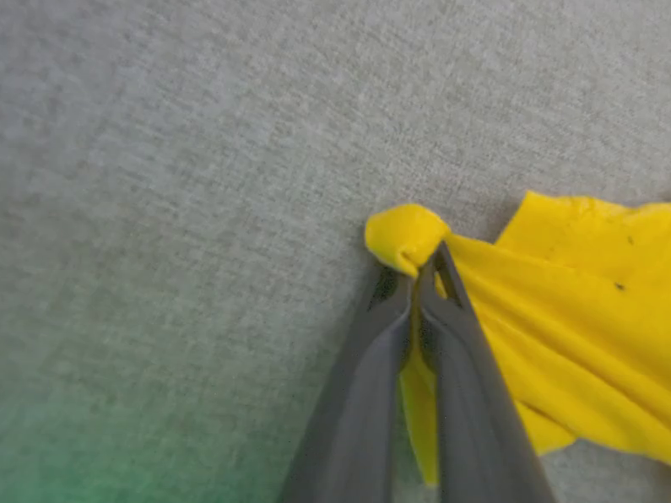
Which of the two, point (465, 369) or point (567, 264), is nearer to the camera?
point (465, 369)

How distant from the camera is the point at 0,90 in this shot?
81 mm

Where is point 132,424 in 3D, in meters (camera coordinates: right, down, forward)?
(-0.037, 0.032, 0.084)

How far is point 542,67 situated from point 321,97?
6.4 centimetres

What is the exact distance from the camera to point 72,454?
0.268ft

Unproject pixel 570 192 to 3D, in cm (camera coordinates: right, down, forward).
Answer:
(6.4, -1.6, 10.4)

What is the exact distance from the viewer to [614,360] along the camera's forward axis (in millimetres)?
94

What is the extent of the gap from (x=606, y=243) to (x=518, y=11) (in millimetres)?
69

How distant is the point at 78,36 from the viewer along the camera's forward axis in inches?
3.28

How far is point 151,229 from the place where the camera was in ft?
0.277

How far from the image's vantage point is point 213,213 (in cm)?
8.7

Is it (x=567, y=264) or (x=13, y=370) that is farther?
(x=567, y=264)

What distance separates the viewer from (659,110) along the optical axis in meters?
0.114

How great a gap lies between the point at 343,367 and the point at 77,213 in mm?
57

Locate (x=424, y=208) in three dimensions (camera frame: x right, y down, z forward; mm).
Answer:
(21, -10, 95)

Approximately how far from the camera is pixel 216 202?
87 mm

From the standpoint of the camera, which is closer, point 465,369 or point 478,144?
point 465,369

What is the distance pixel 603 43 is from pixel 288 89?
0.099m

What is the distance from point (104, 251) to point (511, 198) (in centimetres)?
9.0

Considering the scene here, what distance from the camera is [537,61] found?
10.4 centimetres
